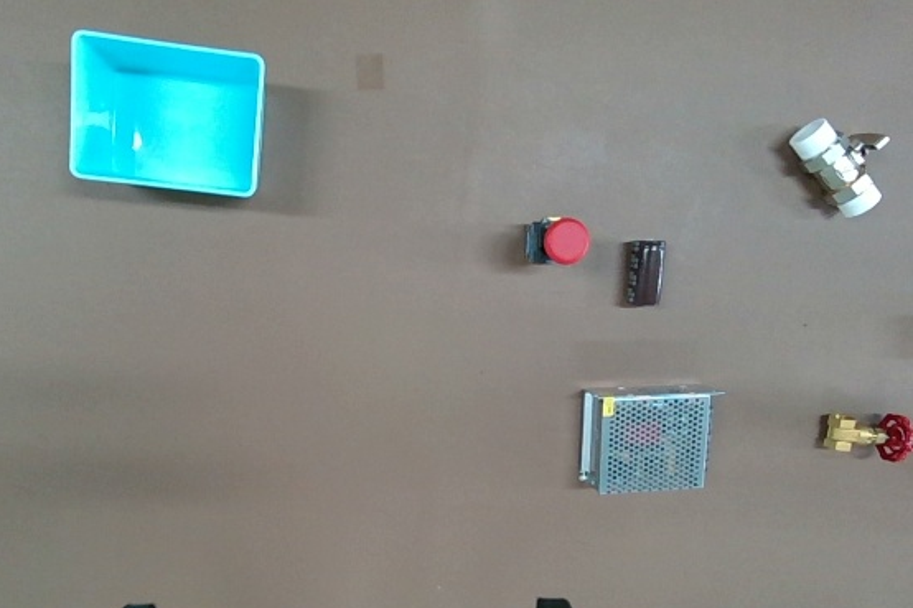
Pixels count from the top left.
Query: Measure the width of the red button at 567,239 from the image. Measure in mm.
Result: 38 millimeters
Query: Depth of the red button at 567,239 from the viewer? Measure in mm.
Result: 530 millimeters
